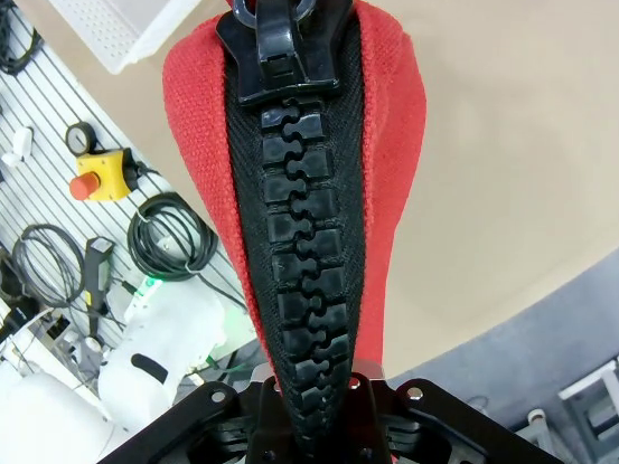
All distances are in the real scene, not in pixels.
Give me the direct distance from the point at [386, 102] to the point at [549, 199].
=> Approx. 15 inches.
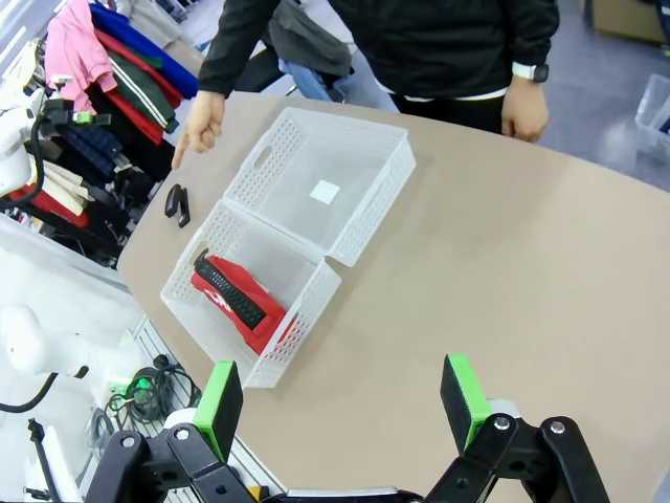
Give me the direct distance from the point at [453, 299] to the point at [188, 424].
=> Approx. 16 inches.
